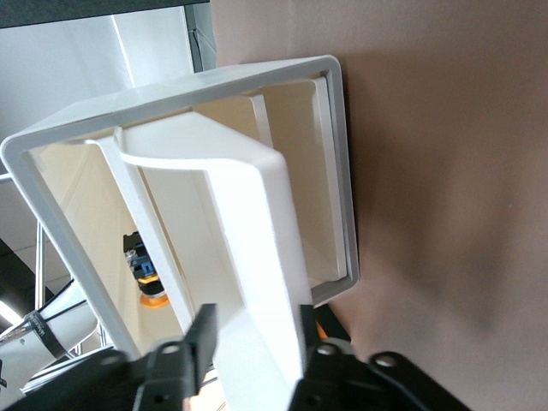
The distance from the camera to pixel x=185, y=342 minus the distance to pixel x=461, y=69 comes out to -92 millimeters.
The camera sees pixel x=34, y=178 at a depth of 255 millimeters.
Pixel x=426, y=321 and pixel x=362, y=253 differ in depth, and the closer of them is pixel x=426, y=321.
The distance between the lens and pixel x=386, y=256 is 359 millimeters.
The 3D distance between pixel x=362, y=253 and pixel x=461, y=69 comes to 240 millimeters.
